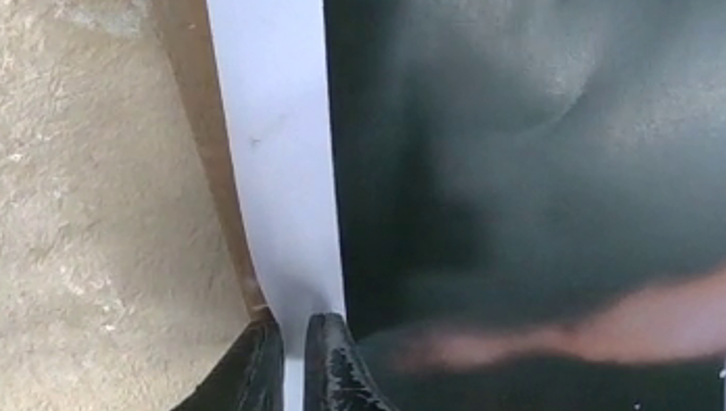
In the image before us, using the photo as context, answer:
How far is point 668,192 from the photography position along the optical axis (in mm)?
146

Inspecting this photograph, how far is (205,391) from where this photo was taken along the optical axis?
10.7 cm

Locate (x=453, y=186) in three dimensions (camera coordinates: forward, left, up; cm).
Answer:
(14.1, -1.4, 0.3)

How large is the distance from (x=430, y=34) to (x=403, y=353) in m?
0.06

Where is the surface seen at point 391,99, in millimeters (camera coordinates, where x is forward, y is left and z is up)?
(134, -4, 16)

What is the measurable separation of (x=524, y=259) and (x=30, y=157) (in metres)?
0.08

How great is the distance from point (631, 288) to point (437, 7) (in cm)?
6.1

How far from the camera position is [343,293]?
0.486 ft

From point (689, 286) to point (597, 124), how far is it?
3.6cm

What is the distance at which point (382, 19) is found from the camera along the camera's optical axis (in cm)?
12.8

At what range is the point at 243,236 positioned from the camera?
14.5 centimetres

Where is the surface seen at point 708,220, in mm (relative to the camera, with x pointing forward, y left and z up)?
(149, -57, -2)

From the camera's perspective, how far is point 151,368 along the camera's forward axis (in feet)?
0.51

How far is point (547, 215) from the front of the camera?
0.478 feet

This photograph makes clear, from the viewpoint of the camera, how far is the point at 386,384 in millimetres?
157

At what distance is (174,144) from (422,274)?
0.149 ft

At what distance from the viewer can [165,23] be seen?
0.13 metres
